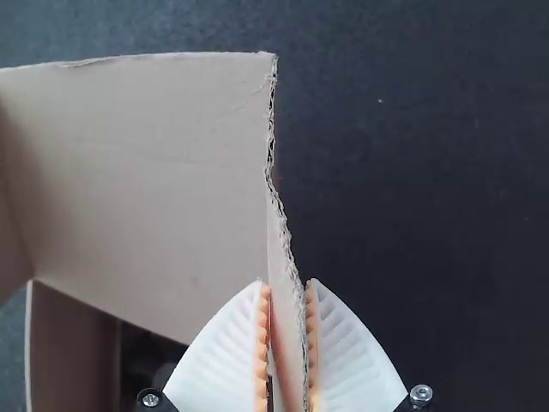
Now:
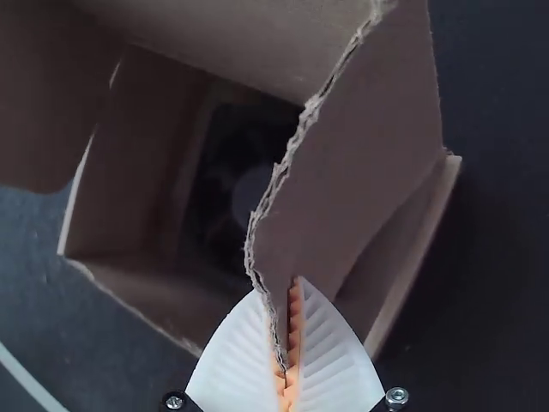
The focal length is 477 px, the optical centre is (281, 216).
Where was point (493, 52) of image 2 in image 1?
[384, 218]
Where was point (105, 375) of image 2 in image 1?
out of view
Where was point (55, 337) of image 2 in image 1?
out of view
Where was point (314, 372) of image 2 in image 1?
moved
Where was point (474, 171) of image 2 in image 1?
hidden
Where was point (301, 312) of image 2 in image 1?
moved
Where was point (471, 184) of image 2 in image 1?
hidden
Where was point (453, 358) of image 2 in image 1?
out of view
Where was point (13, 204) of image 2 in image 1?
out of view
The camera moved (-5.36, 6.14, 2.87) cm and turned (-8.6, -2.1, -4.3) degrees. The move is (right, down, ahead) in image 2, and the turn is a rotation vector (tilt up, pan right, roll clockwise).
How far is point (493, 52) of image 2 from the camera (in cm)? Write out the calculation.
In image 1: (384, 218)
Lens distortion: too large to triangulate
Depth ≈ 23.3 cm
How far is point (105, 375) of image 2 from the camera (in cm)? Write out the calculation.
In image 1: out of view, so can't triangulate
Depth ≈ 35.0 cm
